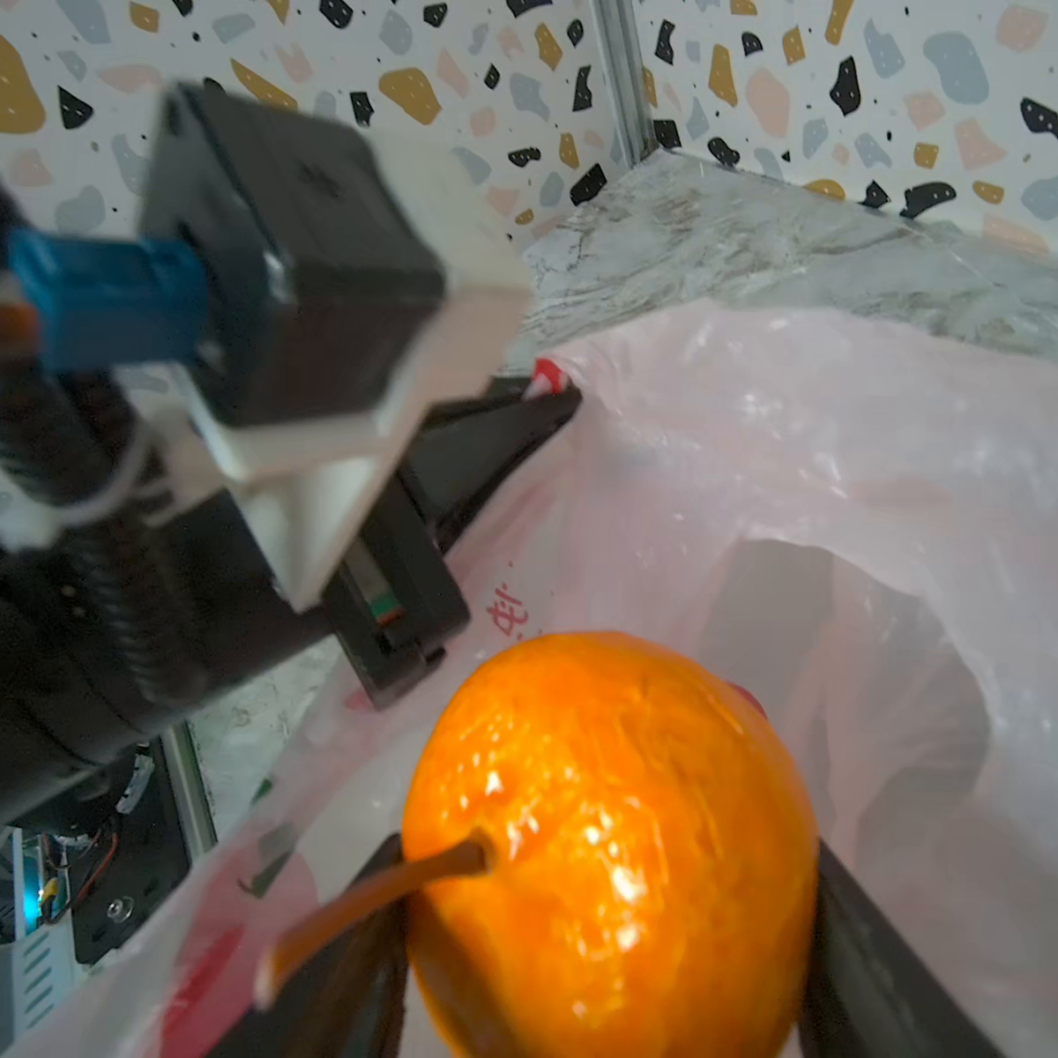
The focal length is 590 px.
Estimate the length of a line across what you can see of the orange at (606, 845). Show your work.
Actual size ≈ 5.6 cm
Edges: (404, 845), (816, 845)
Size in the image = 816 - 404 = 412 px
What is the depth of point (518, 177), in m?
0.705
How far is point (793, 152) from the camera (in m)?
0.613
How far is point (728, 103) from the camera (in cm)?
63.6
